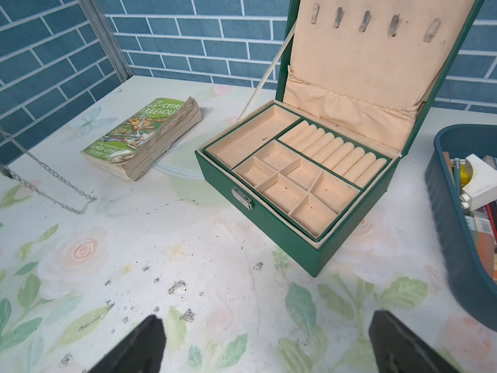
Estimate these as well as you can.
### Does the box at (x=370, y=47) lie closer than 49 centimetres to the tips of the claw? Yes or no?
Yes

